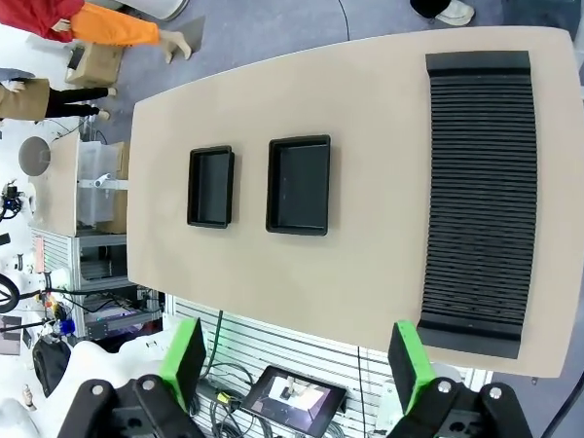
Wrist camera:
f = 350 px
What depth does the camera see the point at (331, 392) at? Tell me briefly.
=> About 31.2 inches.
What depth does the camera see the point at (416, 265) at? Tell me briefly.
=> About 22.6 inches.
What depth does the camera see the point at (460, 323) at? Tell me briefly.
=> About 20.0 inches.
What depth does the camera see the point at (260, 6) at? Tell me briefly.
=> About 73.1 inches.
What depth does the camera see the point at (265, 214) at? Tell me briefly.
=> About 29.6 inches.
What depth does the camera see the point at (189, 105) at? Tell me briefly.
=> About 35.2 inches.
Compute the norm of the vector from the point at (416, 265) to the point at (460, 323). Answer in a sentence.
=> They're about 5.1 inches apart.
